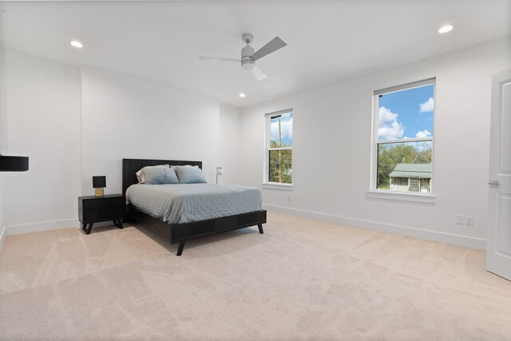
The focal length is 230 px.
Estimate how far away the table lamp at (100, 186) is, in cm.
364.6
